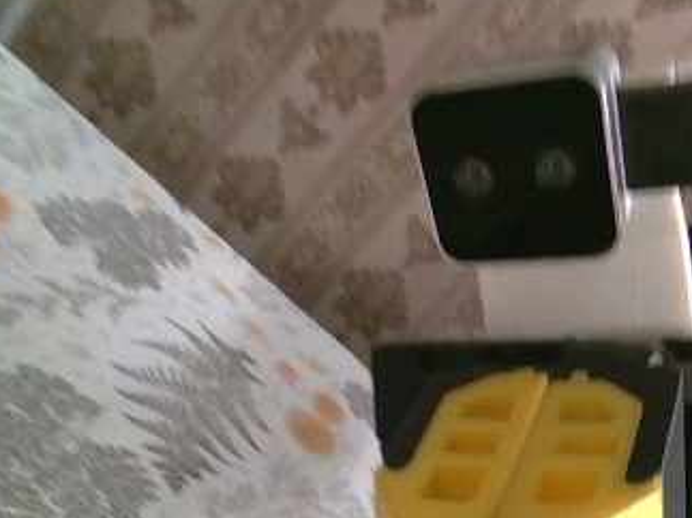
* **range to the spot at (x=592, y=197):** 173 millimeters.
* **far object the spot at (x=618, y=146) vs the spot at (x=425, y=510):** The spot at (x=618, y=146).
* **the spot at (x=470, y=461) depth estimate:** 143 millimeters.
